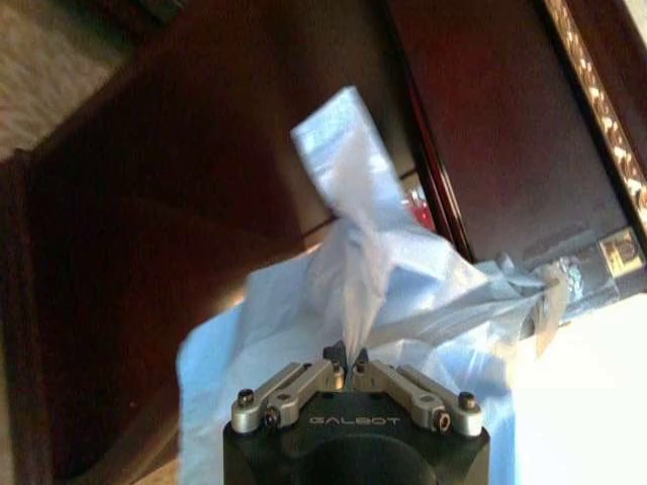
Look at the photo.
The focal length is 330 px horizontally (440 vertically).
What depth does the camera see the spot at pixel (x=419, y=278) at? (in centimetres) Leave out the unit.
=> 24.6
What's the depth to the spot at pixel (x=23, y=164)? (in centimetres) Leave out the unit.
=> 51.2
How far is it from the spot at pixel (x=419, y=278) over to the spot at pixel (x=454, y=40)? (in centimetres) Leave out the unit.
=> 19.7
